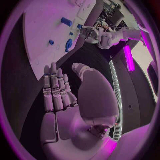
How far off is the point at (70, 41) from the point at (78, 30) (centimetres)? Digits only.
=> 12.0
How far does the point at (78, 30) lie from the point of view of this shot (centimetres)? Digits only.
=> 26.4
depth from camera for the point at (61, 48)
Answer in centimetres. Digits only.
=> 22.5
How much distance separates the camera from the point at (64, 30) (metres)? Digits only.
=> 0.149
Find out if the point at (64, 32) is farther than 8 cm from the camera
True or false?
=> True
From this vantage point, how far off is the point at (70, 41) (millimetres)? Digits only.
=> 244
